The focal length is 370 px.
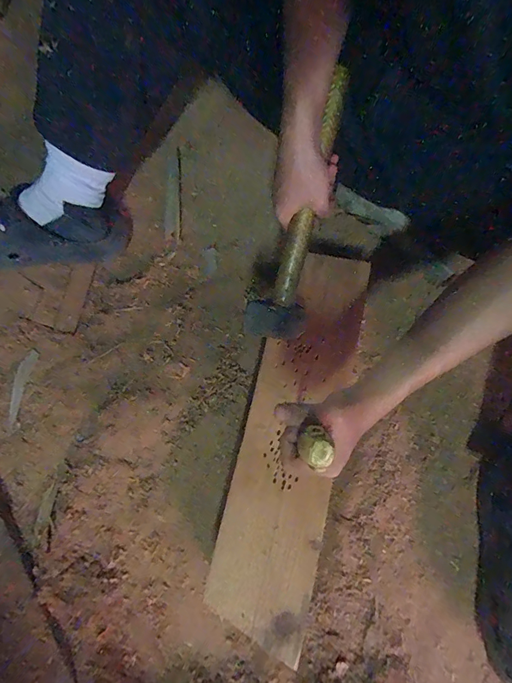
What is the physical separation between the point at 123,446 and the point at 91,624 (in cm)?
23.5

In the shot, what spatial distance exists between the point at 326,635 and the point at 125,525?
31.1 centimetres

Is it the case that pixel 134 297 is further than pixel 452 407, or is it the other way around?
pixel 134 297

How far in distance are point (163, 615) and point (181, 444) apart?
0.774 feet

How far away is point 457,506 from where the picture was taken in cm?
52.5

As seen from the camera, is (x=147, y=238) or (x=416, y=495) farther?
(x=147, y=238)

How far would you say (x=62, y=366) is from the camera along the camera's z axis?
0.58 m

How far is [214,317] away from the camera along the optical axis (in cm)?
59.0

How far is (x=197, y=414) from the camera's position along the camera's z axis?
0.55 m

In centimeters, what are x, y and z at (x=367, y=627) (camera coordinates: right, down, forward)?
(14.7, 37.7, 49.3)

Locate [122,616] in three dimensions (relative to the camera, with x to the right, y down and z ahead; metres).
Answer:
(-0.185, 0.381, 0.519)

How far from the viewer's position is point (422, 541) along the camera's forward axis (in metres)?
0.52

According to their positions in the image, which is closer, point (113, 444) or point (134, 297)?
point (113, 444)

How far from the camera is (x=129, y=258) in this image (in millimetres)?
626

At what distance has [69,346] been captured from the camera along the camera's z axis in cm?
58.6

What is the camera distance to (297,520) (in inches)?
17.92

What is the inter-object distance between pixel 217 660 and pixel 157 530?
0.613 ft

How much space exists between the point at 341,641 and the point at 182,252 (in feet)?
2.01

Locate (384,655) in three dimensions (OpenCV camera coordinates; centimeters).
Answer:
(16.6, 40.8, 48.6)

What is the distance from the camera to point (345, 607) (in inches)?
19.51

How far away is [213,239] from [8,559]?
56.0 centimetres
